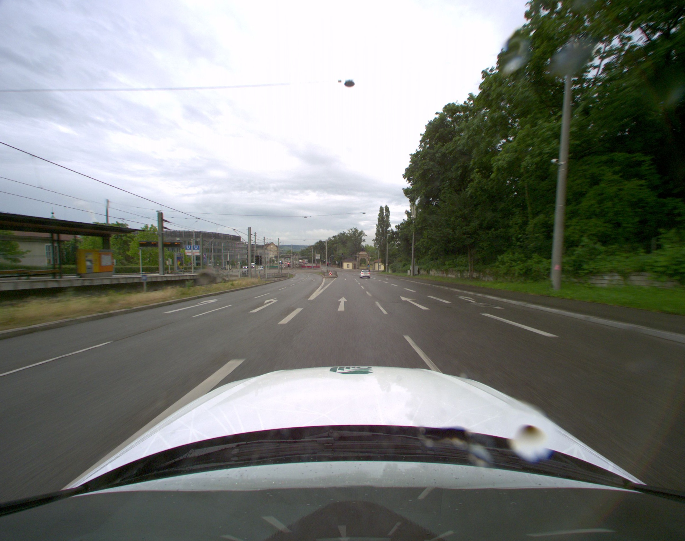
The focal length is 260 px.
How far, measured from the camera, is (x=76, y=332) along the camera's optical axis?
21.2 feet

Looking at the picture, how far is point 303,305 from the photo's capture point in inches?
430

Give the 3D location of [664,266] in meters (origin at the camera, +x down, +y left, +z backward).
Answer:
(-0.08, -11.73, -9.47)

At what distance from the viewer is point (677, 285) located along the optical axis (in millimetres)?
9201

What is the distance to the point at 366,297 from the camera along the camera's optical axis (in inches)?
525

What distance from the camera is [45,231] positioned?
14693mm

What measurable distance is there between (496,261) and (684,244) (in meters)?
11.9

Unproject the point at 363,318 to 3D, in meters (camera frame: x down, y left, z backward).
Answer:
(1.47, -0.49, -7.74)

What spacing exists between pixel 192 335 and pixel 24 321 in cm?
558

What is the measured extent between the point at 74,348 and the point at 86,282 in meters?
13.6

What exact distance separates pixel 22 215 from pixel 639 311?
24646 millimetres

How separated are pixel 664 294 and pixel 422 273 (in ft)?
98.3

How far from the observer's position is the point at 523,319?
7.24m

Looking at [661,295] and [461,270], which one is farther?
[461,270]

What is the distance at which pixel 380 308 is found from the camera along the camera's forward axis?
31.5 ft

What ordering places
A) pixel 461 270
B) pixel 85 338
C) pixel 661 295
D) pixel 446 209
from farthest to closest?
pixel 461 270
pixel 446 209
pixel 661 295
pixel 85 338

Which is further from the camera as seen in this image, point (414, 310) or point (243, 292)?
point (243, 292)

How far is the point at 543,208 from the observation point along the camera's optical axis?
1883 centimetres

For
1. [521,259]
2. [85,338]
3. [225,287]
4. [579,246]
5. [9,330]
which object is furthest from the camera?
[225,287]

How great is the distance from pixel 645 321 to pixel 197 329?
1121 centimetres

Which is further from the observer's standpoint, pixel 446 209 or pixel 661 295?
pixel 446 209

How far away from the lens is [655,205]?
14453 millimetres

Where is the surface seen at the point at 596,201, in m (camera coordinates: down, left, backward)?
(-3.61, -13.63, -14.00)
